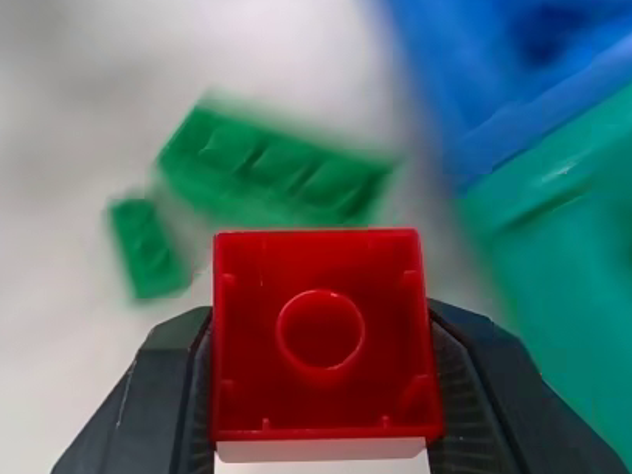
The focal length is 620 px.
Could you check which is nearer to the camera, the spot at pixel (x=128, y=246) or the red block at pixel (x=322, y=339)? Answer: The red block at pixel (x=322, y=339).
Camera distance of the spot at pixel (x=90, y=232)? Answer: 19.9 centimeters.
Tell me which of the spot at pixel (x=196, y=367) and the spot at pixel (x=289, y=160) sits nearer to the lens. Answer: The spot at pixel (x=196, y=367).
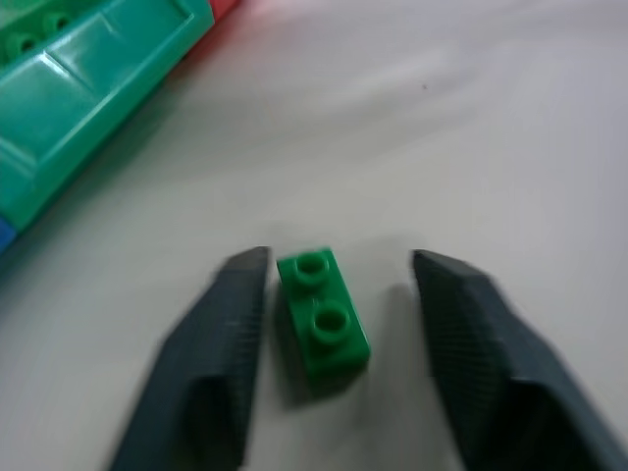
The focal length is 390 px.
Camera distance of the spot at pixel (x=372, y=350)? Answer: 9.2 centimeters.
